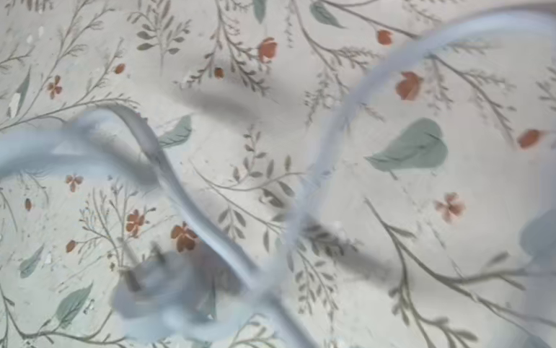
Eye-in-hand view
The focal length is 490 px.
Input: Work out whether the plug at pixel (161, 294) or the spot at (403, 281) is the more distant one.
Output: The plug at pixel (161, 294), by depth.
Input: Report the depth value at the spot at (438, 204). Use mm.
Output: About 181 mm from the camera.
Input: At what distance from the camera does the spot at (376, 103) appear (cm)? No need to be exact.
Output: It's 20 cm away.
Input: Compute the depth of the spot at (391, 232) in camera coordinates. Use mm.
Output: Estimated at 191 mm.
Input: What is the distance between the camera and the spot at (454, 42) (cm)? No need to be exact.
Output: The spot at (454, 42) sits about 18 cm away.
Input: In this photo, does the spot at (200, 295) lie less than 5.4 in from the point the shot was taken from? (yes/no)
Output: No
